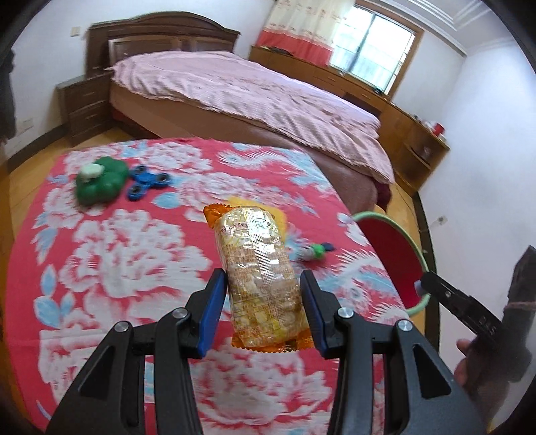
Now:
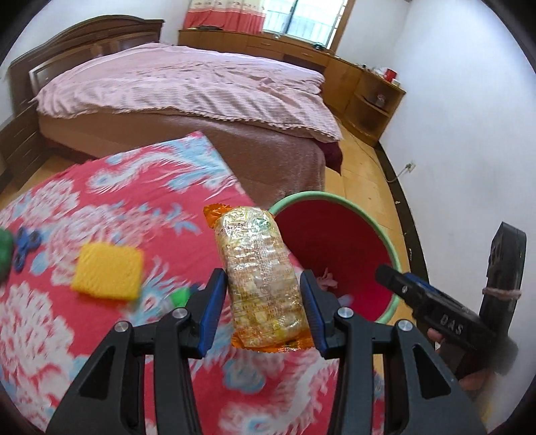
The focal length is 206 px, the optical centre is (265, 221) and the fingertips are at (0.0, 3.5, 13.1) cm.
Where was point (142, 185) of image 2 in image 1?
[271, 174]
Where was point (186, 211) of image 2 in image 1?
[307, 201]
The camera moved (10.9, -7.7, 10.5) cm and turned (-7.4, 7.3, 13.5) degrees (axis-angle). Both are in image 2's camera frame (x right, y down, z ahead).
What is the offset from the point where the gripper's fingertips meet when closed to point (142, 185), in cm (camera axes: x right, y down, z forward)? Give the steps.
Match in image 1: (271, 174)
Lens distortion: too large to triangulate
Depth ≈ 24.6 cm
Right of the camera ≈ -17.0 cm
Down from the camera ≈ -4.9 cm
From the fingertips = (right, down, depth) − fingertips = (-17.0, -4.9, 24.6) − (0.0, 3.5, 13.1) = (-17.0, -8.4, 11.5) cm
If I closed now, would that point be between the fingertips? no
